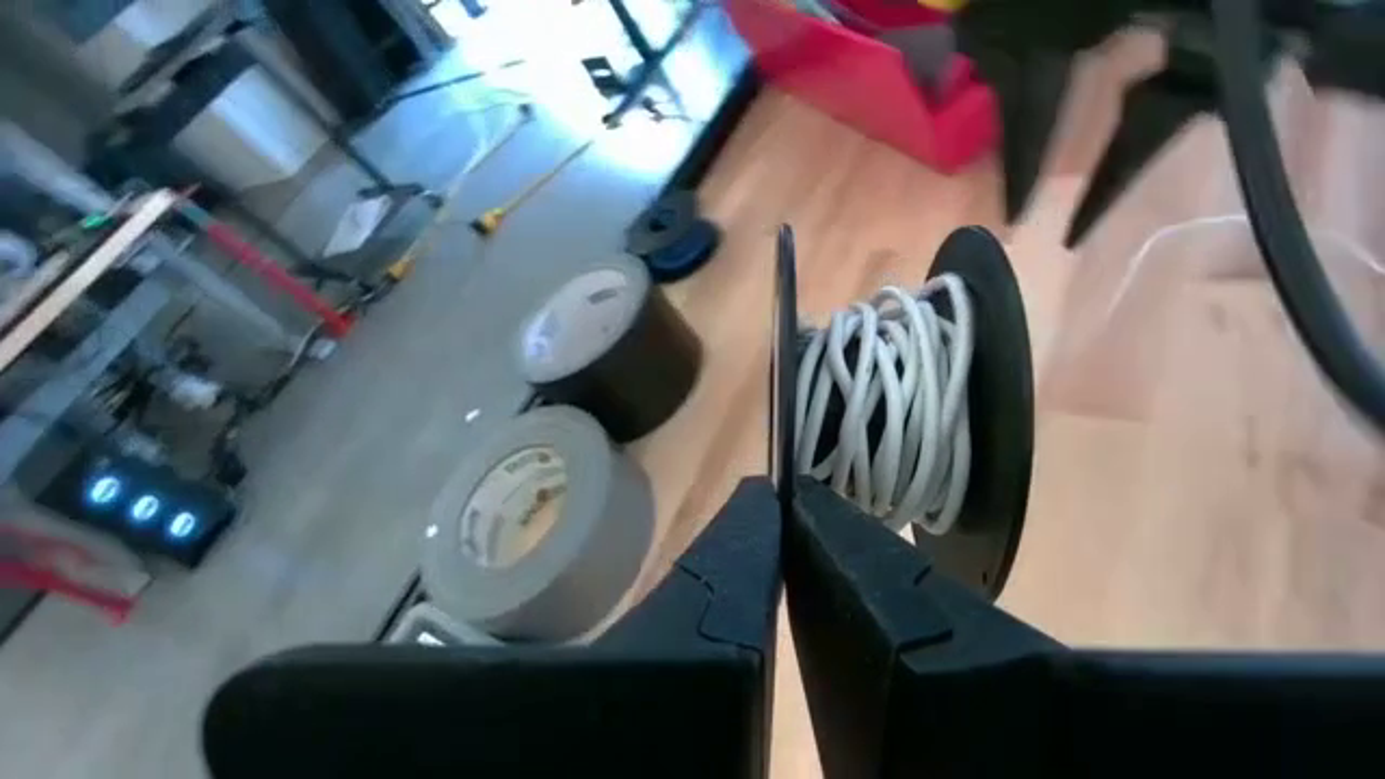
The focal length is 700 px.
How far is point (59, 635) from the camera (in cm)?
256.8
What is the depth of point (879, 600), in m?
0.066
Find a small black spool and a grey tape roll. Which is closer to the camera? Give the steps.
Small black spool: at (671, 236), depth ≈ 53.1 cm
Grey tape roll: at (550, 533), depth ≈ 37.9 cm
Compare the depths: 37.9 < 53.1
Answer: grey tape roll
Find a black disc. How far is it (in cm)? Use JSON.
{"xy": [974, 552], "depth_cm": 12.6}
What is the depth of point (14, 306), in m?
2.214
